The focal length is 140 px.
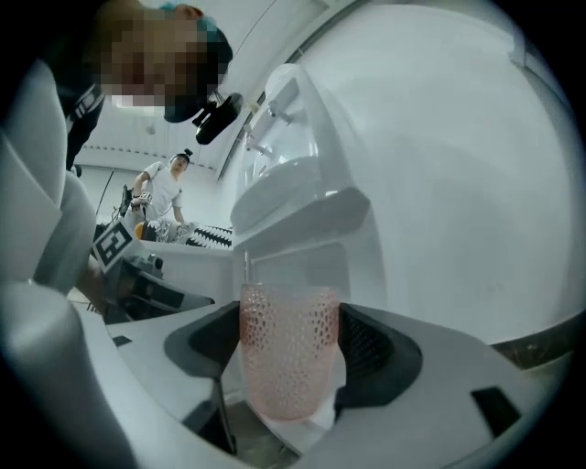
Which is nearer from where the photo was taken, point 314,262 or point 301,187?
point 301,187

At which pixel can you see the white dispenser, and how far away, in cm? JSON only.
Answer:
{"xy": [301, 198], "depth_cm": 14.0}

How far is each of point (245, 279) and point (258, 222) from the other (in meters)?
0.167

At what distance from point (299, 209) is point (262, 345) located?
0.121m

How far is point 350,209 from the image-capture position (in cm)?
13.1

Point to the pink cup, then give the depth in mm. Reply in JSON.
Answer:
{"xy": [287, 352], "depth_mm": 69}

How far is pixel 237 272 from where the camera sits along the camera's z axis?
0.979ft

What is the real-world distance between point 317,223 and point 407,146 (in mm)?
399

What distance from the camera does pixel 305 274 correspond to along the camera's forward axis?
0.193 m

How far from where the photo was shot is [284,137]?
0.259 metres

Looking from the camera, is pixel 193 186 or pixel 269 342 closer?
pixel 269 342

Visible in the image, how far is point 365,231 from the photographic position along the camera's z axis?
0.126 meters

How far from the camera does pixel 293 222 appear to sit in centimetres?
16.3

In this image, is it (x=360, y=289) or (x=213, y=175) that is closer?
(x=360, y=289)

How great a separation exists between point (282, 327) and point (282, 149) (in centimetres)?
29.4

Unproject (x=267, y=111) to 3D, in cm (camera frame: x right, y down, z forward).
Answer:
(-6.5, -33.2, 29.4)

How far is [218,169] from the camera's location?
9.319 feet

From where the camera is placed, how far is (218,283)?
272 mm

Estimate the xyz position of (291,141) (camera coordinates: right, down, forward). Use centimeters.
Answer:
(-0.1, -17.8, 23.3)
